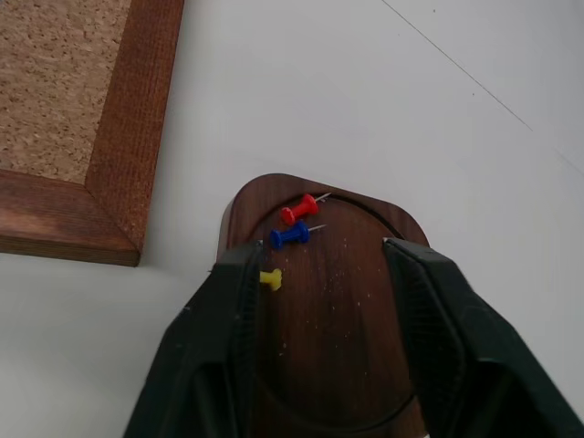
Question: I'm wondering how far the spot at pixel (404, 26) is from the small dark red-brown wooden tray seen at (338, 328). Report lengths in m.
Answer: 0.227

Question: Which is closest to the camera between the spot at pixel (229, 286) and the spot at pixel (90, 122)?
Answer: spot at pixel (229, 286)

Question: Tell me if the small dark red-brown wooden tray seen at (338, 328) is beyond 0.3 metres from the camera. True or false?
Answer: false

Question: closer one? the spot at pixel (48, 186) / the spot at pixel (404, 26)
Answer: spot at pixel (48, 186)

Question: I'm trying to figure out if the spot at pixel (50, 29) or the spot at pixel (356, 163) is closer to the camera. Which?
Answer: spot at pixel (50, 29)

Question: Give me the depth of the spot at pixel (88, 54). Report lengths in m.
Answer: 0.121

